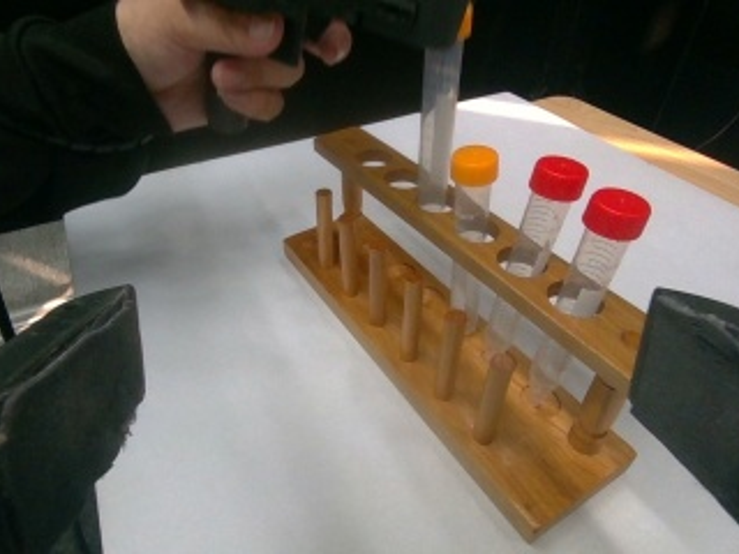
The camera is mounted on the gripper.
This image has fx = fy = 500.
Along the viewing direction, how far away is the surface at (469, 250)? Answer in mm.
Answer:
241
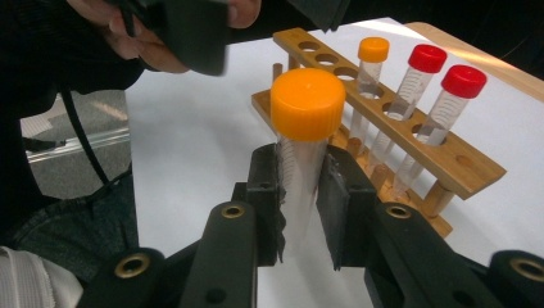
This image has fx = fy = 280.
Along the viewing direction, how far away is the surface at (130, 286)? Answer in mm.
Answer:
50
